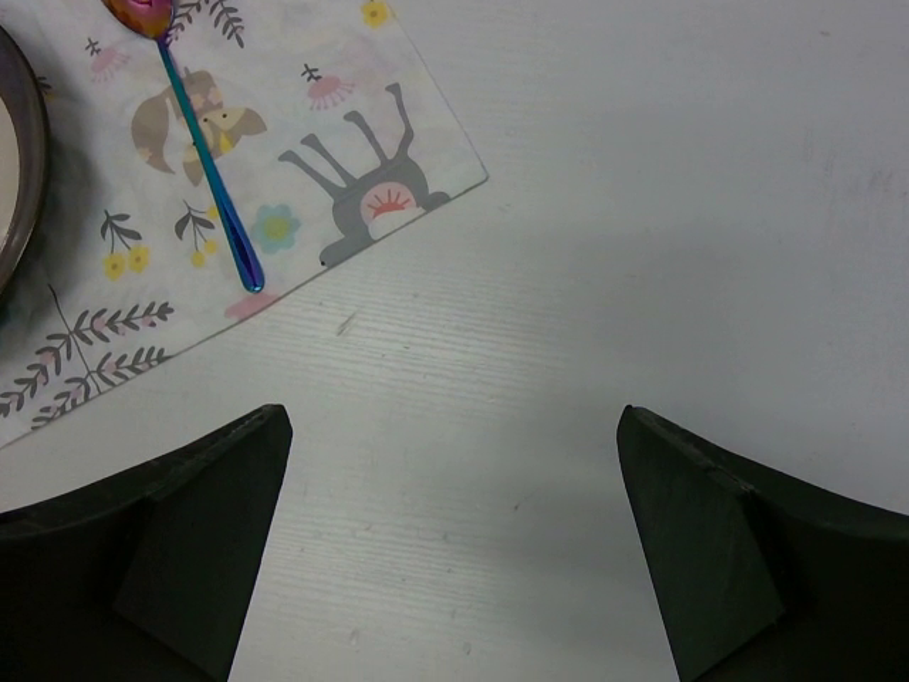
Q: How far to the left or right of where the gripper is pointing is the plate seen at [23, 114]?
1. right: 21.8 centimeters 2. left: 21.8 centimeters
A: 2
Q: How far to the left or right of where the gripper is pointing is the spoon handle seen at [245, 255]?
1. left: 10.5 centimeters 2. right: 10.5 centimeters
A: 1
